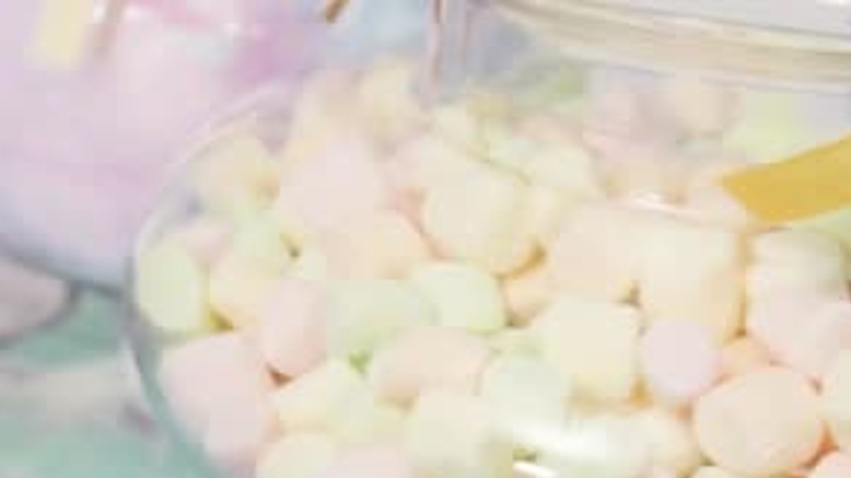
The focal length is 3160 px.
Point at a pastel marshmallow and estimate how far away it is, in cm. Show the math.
Location: (759, 424)
Endpoints: (695, 429), (820, 415)
Span in pixels = √((820 - 695)² + (429 - 415)²) = 126 px
Physical span ≈ 1.6 cm
Distance = focal length × physical span / span in pixels = 3160 × 1.6 / 126 = 40.1 cm
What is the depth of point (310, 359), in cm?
43.2
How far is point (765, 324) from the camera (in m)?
0.406
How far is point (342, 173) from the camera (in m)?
0.444
